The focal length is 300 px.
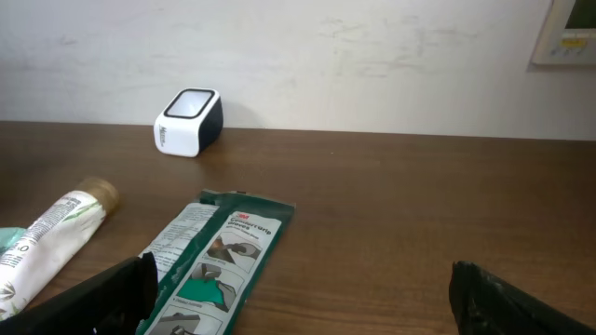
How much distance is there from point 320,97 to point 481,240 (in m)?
0.375

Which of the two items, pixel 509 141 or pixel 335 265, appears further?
pixel 509 141

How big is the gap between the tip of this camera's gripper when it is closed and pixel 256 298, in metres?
0.211

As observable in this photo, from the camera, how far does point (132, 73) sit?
620 millimetres

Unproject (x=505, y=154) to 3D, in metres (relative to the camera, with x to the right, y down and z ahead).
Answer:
(0.375, -0.022, 0.535)

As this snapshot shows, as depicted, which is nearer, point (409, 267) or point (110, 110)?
point (409, 267)

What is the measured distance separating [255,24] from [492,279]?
1.851 feet

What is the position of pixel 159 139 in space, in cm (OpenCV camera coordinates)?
(-23.9, -4.8, 53.2)

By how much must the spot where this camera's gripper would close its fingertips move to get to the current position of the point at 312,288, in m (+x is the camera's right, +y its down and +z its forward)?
(0.017, 0.083, 0.198)

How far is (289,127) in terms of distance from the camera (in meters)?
0.638

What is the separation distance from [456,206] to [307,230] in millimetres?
207

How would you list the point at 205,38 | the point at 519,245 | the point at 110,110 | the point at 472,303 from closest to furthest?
the point at 472,303 → the point at 519,245 → the point at 205,38 → the point at 110,110

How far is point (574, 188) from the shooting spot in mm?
440

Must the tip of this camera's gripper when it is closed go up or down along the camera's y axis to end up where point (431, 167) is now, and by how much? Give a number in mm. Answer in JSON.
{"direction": "up", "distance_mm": 32}

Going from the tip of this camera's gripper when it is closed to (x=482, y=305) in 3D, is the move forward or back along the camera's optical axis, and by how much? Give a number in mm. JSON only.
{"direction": "back", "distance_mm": 17}

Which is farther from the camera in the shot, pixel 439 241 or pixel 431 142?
pixel 431 142

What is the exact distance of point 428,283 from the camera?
29.5cm

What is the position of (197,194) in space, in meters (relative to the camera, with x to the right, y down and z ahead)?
(-0.140, 0.041, 0.434)

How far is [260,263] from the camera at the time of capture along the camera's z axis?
312 millimetres

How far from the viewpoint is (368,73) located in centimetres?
56.6

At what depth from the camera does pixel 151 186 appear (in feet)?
1.494

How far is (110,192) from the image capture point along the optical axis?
0.370 meters

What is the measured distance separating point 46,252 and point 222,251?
0.171m

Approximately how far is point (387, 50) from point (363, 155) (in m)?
0.196

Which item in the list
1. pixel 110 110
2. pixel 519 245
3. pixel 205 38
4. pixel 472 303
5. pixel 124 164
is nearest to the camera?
pixel 472 303

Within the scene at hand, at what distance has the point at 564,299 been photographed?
280 millimetres

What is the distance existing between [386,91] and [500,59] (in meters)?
0.198
